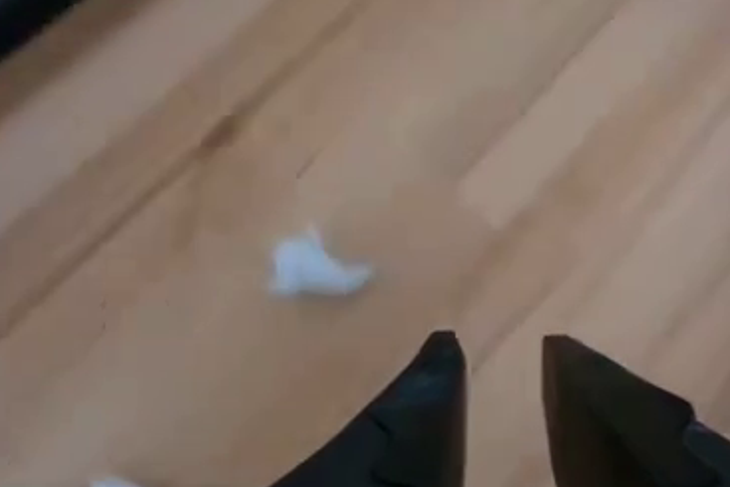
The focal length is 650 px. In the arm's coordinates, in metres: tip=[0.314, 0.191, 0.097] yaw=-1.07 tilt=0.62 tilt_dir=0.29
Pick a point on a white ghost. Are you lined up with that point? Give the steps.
White ghost: pixel (311, 273)
Spot straight below the gripper: (448, 396)
Gap right in the picture ≈ -0.045 m
Gap up in the picture ≈ 0.037 m
Picture right, in the arm's axes = (cos(yaw), sin(yaw)) = (cos(-1.07), sin(-1.07)) = (0.480, -0.877)
Picture up, in the arm's axes = (-sin(yaw), cos(yaw)) = (0.877, 0.480)
Move = gap right × picture right + gap up × picture up = -0.045 × (0.480, -0.877) + 0.037 × (0.877, 0.480) = (0.011, 0.057) m
Goal = tip + move = (0.314, 0.191) + (0.011, 0.057) = (0.325, 0.248) m
Length of the move = √(0.011² + 0.057²) = 0.058 m
Lined up (within 0.02 m)? 0.058 ≥ 0.02, so no
